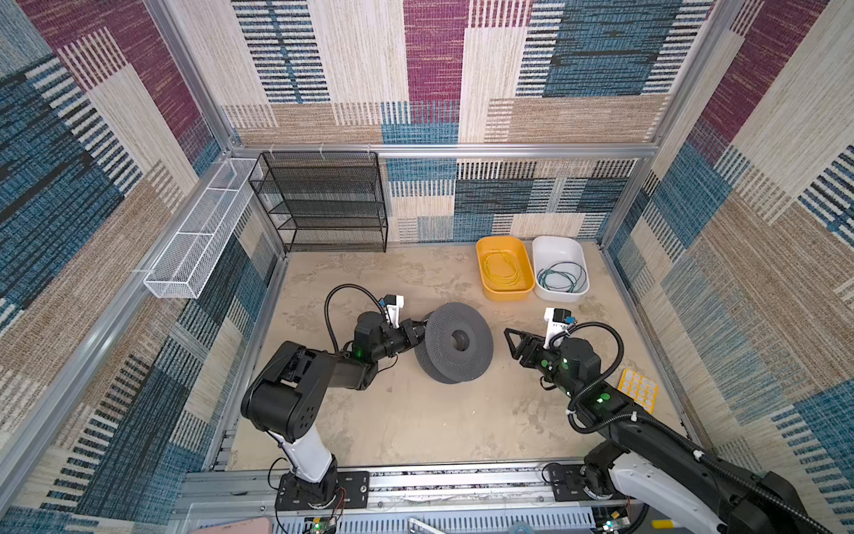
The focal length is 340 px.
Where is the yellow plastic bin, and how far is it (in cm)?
(505, 269), 115.0 cm
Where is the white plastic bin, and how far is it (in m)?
(561, 264), 1.141 m
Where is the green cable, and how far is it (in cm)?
(562, 277), 113.1 cm
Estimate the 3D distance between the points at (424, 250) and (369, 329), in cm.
55.7
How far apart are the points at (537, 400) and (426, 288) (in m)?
0.472
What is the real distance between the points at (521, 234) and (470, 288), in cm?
33.3
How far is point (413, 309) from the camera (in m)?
1.057
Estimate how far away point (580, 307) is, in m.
1.061
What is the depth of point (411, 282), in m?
1.128
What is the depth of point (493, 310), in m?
1.051
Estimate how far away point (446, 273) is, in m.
1.154
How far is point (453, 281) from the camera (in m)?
1.134
